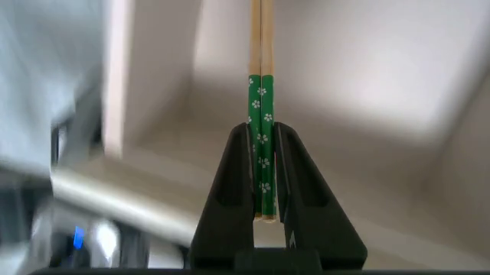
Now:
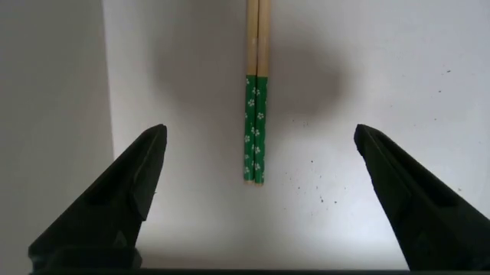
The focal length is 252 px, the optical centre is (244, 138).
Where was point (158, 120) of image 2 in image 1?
[230, 4]
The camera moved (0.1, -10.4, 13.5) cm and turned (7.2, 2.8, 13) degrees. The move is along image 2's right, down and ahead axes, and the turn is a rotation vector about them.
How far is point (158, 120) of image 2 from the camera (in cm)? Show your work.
Same point in image 1: (230, 4)
Lens distortion: small
With the camera's turn undone = (230, 4) rotated by (-7.2, -2.8, -13) degrees = (194, 49)
Parallax in y = 49 - 120 = -71 px
Pixels from centre = 49 - 138 = -89 px
Depth = (focal length * move down - pixels from centre * move ahead) / parallax = (252 * (-10.4) - (-89) * 13.5) / (-71) = (-2620.8 - (-1201.5)) / (-71) = -1419.3 / (-71) = 20.0 cm
